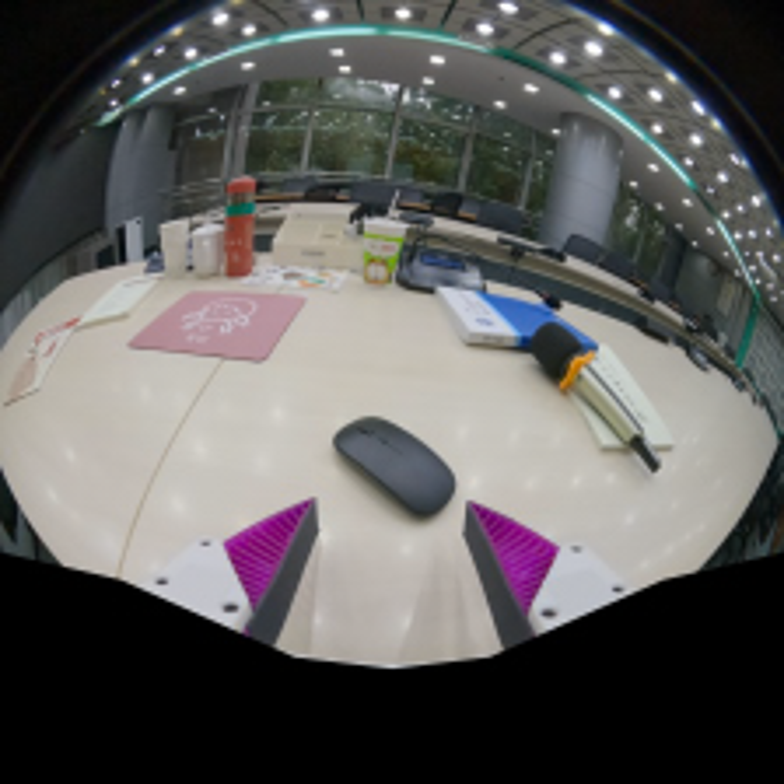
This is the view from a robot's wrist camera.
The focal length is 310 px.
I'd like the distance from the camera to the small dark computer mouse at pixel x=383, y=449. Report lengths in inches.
9.7 inches
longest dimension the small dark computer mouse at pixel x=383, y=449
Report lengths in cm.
10.4 centimetres
